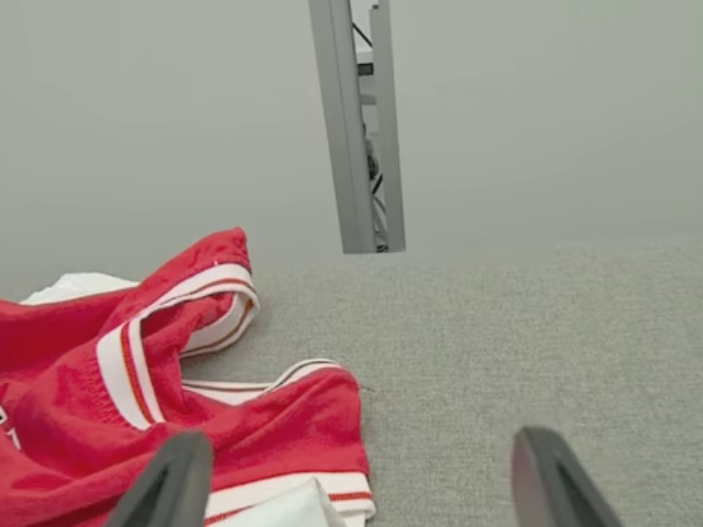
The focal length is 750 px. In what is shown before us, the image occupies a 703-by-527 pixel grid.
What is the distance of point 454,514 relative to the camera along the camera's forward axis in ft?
0.766

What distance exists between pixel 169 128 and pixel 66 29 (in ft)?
0.398

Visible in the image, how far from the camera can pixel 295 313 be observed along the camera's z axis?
38.4cm

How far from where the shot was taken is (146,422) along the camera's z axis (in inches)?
10.88

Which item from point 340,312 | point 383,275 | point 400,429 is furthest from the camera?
point 383,275

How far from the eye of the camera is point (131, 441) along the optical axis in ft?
0.820

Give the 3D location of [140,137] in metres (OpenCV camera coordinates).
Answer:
(-0.206, -0.120, 0.751)

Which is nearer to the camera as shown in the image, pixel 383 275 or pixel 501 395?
pixel 501 395

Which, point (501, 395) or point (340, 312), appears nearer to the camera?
point (501, 395)

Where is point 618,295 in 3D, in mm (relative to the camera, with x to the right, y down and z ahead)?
(133, 16, 377)

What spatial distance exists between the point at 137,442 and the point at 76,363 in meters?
0.052

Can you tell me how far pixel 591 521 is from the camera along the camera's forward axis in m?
0.084

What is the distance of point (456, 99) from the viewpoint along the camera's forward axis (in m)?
0.725

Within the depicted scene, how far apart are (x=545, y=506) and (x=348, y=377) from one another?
0.193 metres

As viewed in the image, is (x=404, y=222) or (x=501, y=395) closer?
(x=501, y=395)

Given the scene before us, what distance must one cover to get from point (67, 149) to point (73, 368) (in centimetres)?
53.0

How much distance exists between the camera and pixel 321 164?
2.460ft

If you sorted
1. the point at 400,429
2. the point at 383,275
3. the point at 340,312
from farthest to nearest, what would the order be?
1. the point at 383,275
2. the point at 340,312
3. the point at 400,429

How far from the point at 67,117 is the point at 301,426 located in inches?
22.97

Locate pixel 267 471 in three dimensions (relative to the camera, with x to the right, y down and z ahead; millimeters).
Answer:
(-29, 70, 244)

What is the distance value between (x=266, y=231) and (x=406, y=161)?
0.514 feet

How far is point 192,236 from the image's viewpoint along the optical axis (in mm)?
786

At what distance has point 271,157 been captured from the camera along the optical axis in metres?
0.750
